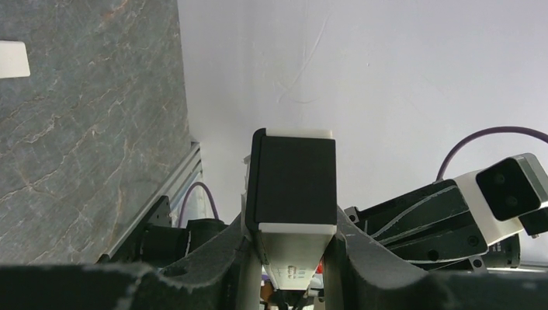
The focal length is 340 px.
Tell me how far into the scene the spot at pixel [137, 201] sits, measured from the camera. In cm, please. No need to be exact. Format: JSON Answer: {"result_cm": 52}
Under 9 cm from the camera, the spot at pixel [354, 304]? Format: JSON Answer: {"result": true}
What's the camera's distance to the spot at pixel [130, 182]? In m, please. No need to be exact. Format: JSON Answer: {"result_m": 0.50}
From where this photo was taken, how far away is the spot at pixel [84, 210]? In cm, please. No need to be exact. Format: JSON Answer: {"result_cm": 40}
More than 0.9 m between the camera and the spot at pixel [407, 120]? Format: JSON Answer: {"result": false}
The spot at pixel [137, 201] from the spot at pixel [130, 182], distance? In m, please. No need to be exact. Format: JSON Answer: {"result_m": 0.04}
